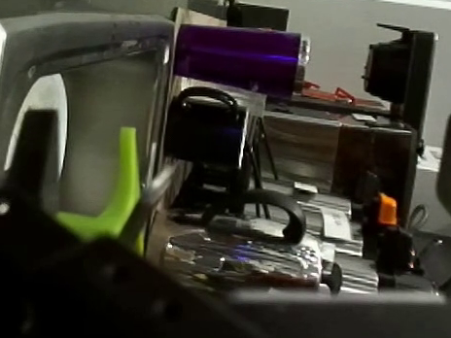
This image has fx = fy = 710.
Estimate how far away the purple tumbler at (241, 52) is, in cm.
87.3
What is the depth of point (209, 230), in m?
0.928
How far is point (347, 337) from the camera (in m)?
0.089
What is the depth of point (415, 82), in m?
1.692
